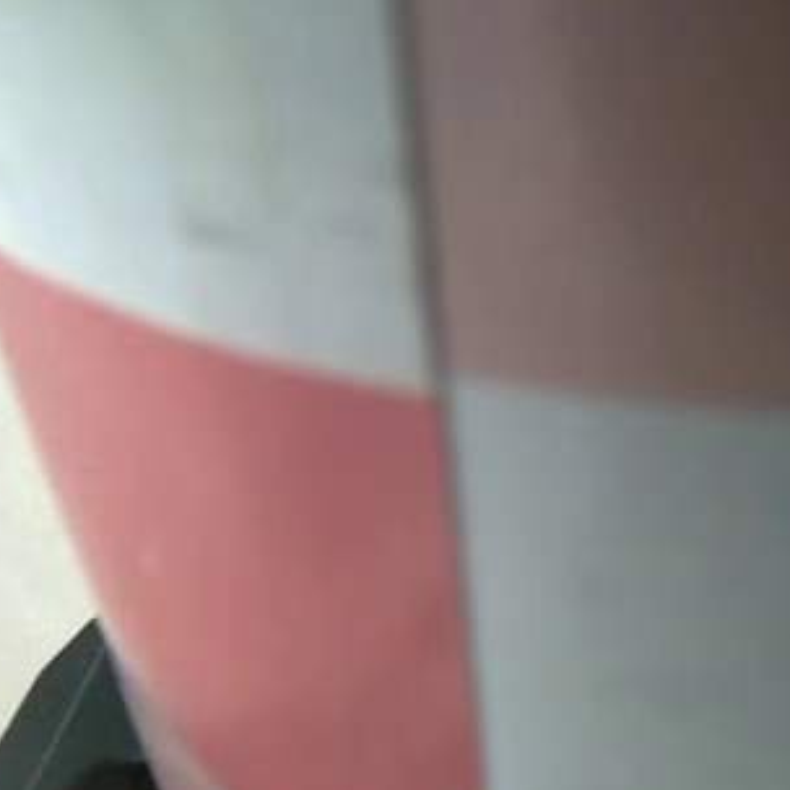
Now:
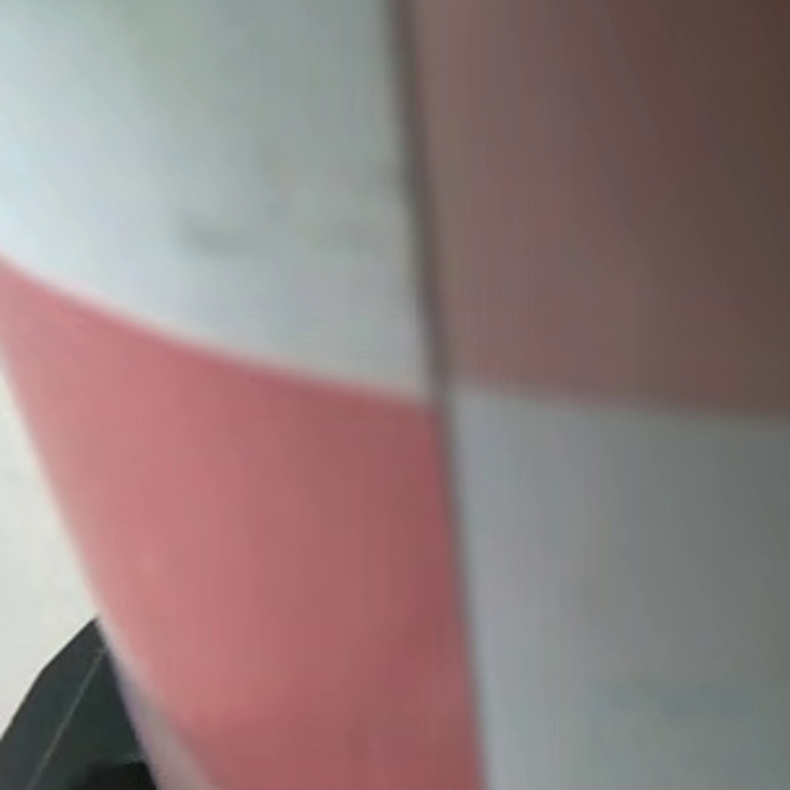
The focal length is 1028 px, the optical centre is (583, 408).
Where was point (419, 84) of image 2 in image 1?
moved
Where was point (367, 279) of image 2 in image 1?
moved
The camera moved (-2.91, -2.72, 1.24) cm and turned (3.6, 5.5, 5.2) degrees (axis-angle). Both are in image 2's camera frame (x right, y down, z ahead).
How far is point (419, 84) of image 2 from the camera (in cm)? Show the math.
Match in image 1: it moved, so can't triangulate
Depth by eye ≈ 4.9 cm
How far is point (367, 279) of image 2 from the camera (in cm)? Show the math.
Match in image 1: it moved, so can't triangulate
Depth by eye ≈ 5.3 cm
